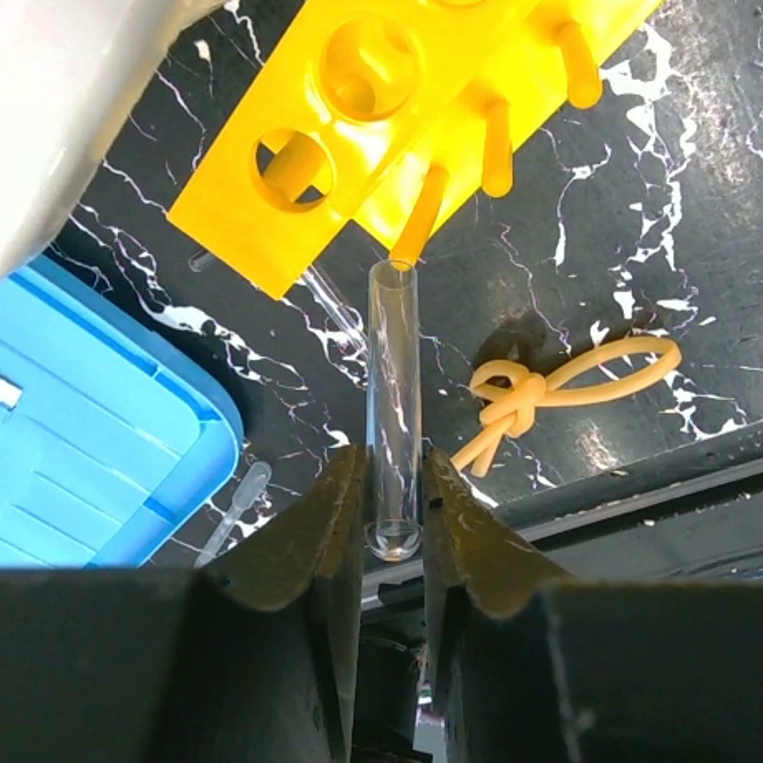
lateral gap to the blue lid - 19.6 centimeters to the left
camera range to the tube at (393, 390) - 14.5 centimeters
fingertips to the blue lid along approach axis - 12.1 centimeters
